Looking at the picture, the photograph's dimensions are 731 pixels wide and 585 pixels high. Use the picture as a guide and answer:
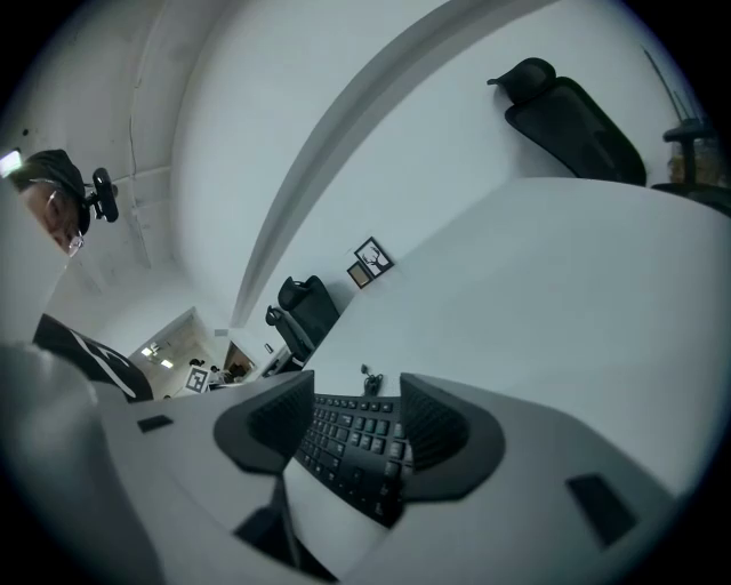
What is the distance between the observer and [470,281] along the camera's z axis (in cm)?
29.1

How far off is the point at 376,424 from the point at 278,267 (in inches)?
53.33

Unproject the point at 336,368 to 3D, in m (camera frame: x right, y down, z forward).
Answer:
(-0.066, 0.204, 0.434)

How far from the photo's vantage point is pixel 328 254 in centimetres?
105.9

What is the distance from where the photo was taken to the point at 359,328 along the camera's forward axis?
0.551 meters

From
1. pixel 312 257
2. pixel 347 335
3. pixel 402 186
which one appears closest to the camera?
pixel 347 335

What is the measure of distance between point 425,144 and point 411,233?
414 mm

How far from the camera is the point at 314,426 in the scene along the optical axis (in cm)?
23.7

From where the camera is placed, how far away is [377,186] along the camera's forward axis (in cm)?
75.6

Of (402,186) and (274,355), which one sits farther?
(274,355)

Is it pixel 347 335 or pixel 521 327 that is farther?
pixel 347 335

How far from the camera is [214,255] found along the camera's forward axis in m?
1.306

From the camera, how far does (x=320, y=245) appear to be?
3.422ft

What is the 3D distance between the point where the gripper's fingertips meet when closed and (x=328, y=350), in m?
0.540

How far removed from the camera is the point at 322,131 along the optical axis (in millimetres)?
608

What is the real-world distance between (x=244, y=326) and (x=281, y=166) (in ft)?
7.230

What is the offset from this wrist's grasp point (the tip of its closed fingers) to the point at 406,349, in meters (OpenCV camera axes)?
(0.085, 0.048, 0.184)

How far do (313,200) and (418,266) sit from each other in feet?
2.347

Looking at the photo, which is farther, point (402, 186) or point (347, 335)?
point (402, 186)

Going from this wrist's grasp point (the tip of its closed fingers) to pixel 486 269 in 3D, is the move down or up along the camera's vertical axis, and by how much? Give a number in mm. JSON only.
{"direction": "up", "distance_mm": 94}

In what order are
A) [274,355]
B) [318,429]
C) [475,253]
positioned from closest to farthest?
[318,429] → [475,253] → [274,355]

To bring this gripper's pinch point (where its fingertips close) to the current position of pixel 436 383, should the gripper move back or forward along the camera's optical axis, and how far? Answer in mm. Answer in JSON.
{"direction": "back", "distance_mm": 36}

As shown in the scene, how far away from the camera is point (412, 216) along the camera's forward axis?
2.533 feet

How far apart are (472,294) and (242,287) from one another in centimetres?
172.3

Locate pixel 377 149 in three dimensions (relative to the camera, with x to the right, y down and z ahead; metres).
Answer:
(0.073, -0.651, 0.659)

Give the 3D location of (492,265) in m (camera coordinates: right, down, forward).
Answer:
(0.236, -0.046, 0.267)

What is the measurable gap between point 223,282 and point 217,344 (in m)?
3.014
